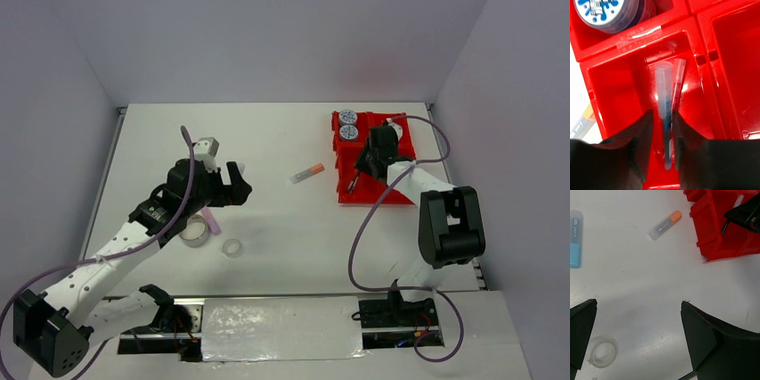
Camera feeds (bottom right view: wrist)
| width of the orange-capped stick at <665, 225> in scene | 2.5 cm |
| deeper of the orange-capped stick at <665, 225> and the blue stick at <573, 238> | the orange-capped stick |
